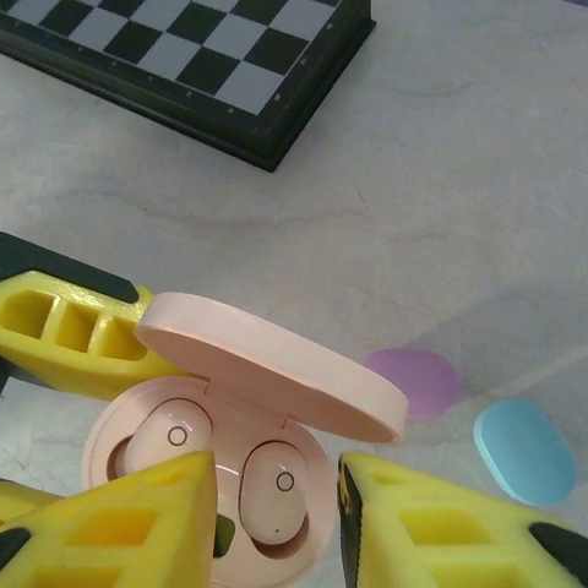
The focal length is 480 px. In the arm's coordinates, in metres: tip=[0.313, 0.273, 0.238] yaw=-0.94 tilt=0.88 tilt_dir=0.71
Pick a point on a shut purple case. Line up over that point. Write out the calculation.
Shut purple case: at (422, 379)
Spot straight below the gripper: (281, 480)
Gap right in the image ≈ 0.069 m
Gap up in the image ≈ 0.064 m
Image right, in the arm's axes = (cos(yaw), sin(yaw)) = (cos(-0.94), sin(-0.94)) = (0.590, -0.808)
Image up, in the arm's axes = (-sin(yaw), cos(yaw)) = (0.808, 0.590)
Move = gap right × image right + gap up × image up = 0.069 × (0.590, -0.808) + 0.064 × (0.808, 0.590) = (0.092, -0.018) m
New position = tip + move = (0.313, 0.273) + (0.092, -0.018) = (0.405, 0.255) m
Length of the move = √(0.092² + (-0.018)²) = 0.094 m
Already lined up (within 0.02 m)? 0.094 ≥ 0.02, so no
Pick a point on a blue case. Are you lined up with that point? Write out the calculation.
Blue case: at (526, 450)
Spot straight below the gripper: (281, 480)
Gap right in the image ≈ 0.121 m
Gap up in the image ≈ 0.022 m
Image right, in the arm's axes = (cos(yaw), sin(yaw)) = (cos(-0.94), sin(-0.94)) = (0.590, -0.808)
Image up, in the arm's axes = (-sin(yaw), cos(yaw)) = (0.808, 0.590)
Move = gap right × image right + gap up × image up = 0.121 × (0.590, -0.808) + 0.022 × (0.808, 0.590) = (0.089, -0.085) m
New position = tip + move = (0.313, 0.273) + (0.089, -0.085) = (0.402, 0.188) m
Length of the move = √(0.089² + (-0.085)²) = 0.123 m
Lined up (within 0.02 m)? 0.123 ≥ 0.02, so no
